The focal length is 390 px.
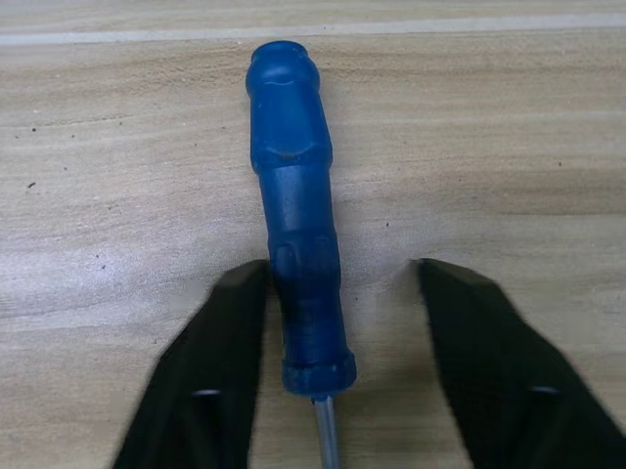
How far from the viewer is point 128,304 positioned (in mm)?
110

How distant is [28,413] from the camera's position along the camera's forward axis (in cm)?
10.8

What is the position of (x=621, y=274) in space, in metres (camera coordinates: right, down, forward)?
(0.090, 0.011, 0.111)

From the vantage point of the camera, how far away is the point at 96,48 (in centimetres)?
11.8

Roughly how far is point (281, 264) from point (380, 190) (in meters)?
0.038

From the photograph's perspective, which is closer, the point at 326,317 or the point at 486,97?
the point at 326,317

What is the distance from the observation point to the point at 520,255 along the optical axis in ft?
0.363

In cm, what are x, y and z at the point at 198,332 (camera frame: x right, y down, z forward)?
(-2.1, 1.8, 7.1)

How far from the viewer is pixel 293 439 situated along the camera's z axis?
0.343 ft

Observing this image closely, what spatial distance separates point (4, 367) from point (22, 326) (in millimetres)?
13

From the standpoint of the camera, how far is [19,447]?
10.7 cm

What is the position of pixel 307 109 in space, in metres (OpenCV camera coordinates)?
(-0.001, -0.032, 0.097)

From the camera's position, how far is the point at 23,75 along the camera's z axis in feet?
0.387

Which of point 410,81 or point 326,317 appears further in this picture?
point 410,81

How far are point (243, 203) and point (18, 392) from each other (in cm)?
8.4

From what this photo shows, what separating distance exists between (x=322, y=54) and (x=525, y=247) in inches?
3.29

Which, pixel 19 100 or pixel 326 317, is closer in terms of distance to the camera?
pixel 326 317

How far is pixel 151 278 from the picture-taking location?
0.363ft

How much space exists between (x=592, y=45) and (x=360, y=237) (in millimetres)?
94

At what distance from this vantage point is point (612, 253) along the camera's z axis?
0.111m

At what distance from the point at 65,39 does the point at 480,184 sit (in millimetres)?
135
